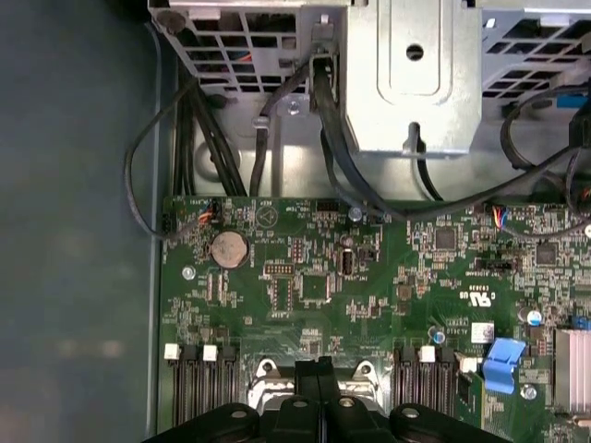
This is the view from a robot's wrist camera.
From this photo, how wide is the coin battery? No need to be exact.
2 centimetres
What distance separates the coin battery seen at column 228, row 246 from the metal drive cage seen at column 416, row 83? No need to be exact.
13 centimetres
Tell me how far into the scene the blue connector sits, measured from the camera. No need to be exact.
20 centimetres
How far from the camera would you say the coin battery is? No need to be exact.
20 centimetres
